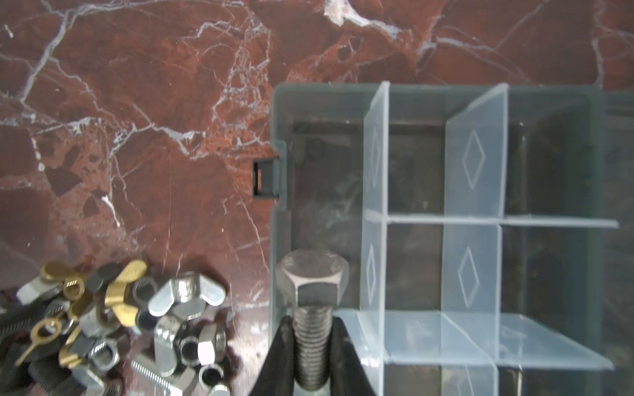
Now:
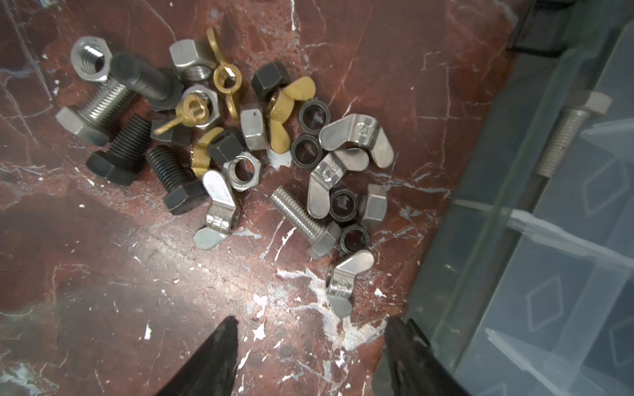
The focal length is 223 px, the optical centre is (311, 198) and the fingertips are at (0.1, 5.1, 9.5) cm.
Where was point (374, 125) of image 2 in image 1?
[193, 281]
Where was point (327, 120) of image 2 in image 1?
[155, 290]
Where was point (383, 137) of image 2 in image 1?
[206, 282]
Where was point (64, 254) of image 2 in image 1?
out of view
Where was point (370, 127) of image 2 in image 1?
[189, 284]
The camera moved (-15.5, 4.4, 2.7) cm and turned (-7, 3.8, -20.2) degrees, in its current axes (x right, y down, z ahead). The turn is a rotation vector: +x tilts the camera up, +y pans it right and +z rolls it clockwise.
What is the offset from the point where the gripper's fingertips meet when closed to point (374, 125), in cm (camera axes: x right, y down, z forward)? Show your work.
Match in image 1: (193, 281)
Lens distortion: small
Without the rotation = (193, 281) rotated by (7, -3.8, 20.2) degrees = (160, 206)
Parallax in x = 160 - 374 = -214 px
Pixels from centre = 160 - 311 = -151 px
Depth = (focal length * move right - pixels from centre * move ahead) / parallax = (223 * (-15.5) - (-151) * 2.7) / (-214) = (-3456.5 - (-407.7)) / (-214) = -3048.8 / (-214) = 14.2 cm
Right of the camera: about 4.1 cm
Down from the camera: about -4.4 cm
Offset = (right, down, depth) - fingertips = (4.1, -4.4, 14.2) - (0.1, 5.1, 9.5) = (4.0, -9.5, 4.7) cm
Is that point where the fingertips would close? no
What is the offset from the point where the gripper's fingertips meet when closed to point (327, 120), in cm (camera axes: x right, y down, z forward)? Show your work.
Match in image 1: (155, 290)
Lens distortion: small
Without the rotation = (155, 290) rotated by (7, -3.8, 20.2) degrees = (118, 202)
Parallax in x = 118 - 327 = -209 px
Pixels from centre = 118 - 311 = -193 px
Depth = (focal length * move right - pixels from centre * move ahead) / parallax = (223 * (-15.5) - (-193) * 2.7) / (-209) = (-3456.5 - (-521.1)) / (-209) = -2935.4 / (-209) = 14.0 cm
Right of the camera: about 1.0 cm
Down from the camera: about -4.6 cm
Offset = (right, down, depth) - fingertips = (1.0, -4.6, 14.0) - (0.1, 5.1, 9.5) = (0.9, -9.7, 4.5) cm
Is that point where the fingertips would close? no
